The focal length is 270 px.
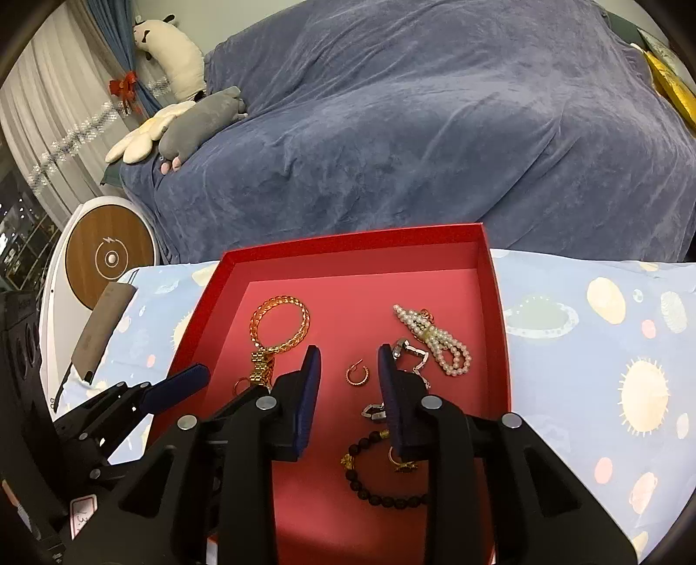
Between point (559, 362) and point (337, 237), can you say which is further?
point (337, 237)

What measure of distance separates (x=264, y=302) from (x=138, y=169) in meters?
1.108

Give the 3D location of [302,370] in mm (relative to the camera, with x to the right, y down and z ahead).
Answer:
(-17, 34, 98)

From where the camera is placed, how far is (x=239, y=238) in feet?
2.857

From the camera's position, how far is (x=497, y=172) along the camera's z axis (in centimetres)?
49.0

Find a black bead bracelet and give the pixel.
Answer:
(379, 487)

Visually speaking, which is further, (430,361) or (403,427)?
(430,361)

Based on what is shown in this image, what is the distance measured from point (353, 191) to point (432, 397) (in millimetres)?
622

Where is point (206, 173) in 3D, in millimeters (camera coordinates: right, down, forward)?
(-460, -354, 734)

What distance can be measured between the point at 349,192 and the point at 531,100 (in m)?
0.536

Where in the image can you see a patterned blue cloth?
(587, 348)

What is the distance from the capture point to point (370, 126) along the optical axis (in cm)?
53.9

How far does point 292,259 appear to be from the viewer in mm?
241

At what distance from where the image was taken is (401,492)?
0.407ft

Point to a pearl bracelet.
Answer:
(440, 339)

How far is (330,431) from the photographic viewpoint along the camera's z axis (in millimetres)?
165

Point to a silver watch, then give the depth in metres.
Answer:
(411, 354), 0.176 metres

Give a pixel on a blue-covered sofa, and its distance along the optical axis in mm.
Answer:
(413,131), 509 mm

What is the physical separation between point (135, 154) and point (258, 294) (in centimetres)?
110.5

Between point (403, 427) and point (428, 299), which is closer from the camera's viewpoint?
point (403, 427)

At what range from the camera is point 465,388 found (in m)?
0.154

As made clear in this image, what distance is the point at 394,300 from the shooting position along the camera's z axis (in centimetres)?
21.4
